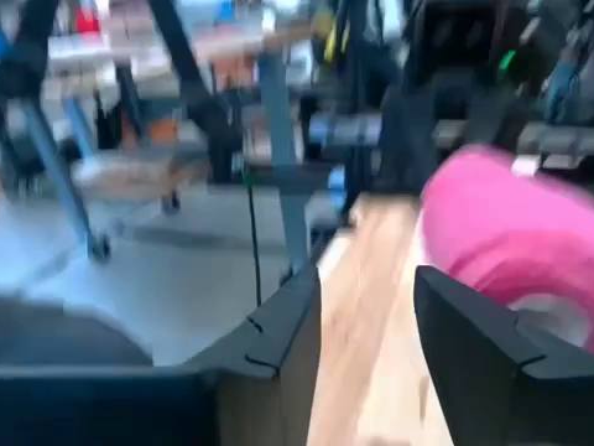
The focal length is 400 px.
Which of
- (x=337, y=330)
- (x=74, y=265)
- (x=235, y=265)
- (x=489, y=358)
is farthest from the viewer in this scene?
(x=74, y=265)

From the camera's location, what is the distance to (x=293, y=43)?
135.4cm

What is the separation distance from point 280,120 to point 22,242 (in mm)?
2057

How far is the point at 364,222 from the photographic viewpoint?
0.549 meters

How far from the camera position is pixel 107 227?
8.469ft

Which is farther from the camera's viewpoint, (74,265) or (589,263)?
(74,265)

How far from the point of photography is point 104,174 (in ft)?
6.519

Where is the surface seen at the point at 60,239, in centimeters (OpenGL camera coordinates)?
(-142.2, -10.1, -252.5)

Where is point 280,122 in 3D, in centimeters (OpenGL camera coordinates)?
(-5.4, 34.7, -138.6)

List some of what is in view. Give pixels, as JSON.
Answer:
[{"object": "bandage", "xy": [529, 236]}]

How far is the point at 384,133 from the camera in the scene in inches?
9.14

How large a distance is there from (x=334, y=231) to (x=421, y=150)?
340mm

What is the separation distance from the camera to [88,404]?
0.118ft

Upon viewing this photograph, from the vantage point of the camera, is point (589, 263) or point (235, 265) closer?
point (589, 263)

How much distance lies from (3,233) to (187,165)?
1.609 metres

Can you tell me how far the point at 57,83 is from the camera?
254.9cm

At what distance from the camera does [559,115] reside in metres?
0.219

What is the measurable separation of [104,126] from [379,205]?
2.807 m
